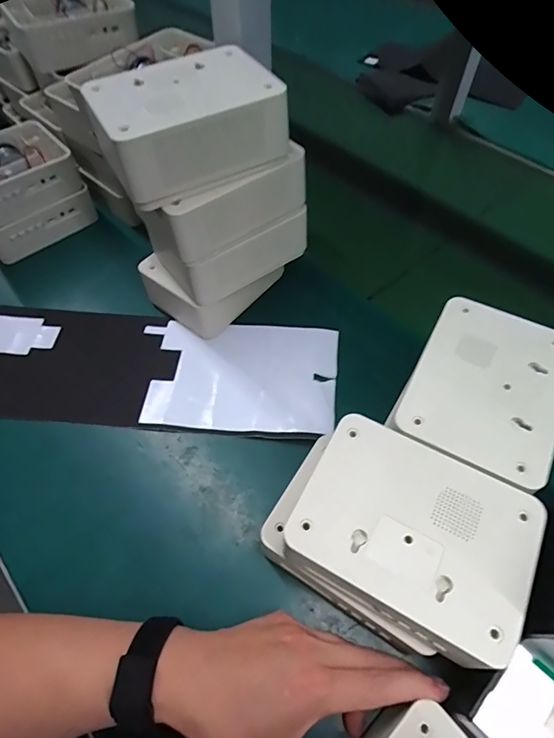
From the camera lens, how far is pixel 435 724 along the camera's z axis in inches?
10.08

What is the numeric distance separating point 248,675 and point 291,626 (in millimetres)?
44

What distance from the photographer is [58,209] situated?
0.54 meters

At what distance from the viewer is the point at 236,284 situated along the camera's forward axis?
1.424 ft

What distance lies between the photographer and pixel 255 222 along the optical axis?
391 mm

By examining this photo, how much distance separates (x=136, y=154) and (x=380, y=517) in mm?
295

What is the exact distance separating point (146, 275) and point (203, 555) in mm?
290

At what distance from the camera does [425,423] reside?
29.7 cm

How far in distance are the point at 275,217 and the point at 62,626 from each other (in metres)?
0.37

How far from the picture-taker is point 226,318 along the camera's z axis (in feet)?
1.53

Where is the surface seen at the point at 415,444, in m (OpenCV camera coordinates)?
(0.095, 0.051, 0.290)

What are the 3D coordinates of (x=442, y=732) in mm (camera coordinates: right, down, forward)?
(99, 218, 254)

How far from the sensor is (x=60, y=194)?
0.53 meters

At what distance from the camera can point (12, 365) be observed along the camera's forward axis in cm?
48.7

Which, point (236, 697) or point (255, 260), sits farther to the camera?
point (255, 260)

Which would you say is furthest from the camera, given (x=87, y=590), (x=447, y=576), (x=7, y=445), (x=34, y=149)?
(x=34, y=149)

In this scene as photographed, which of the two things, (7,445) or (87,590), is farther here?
(7,445)

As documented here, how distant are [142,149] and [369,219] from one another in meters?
0.36

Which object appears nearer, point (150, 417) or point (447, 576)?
point (447, 576)

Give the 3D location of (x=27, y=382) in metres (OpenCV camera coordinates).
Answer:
(-0.306, 0.016, 0.520)

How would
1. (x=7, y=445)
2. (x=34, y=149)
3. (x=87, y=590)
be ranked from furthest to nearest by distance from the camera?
1. (x=34, y=149)
2. (x=7, y=445)
3. (x=87, y=590)

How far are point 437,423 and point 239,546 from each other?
19.4 centimetres

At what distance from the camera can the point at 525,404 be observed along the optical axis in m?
0.30
